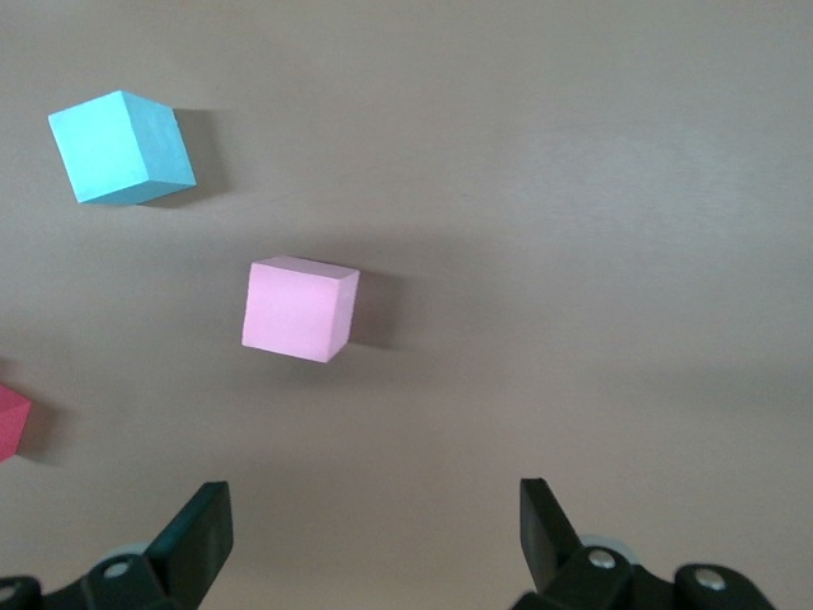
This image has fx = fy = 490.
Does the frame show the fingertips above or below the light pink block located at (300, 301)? Below
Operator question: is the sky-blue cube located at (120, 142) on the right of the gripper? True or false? False
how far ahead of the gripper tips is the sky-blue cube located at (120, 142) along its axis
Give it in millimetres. About 181 millimetres
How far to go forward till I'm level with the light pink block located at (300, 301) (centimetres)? About 17 centimetres
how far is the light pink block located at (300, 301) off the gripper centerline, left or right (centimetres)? Left 6 centimetres
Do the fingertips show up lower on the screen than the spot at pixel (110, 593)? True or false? False
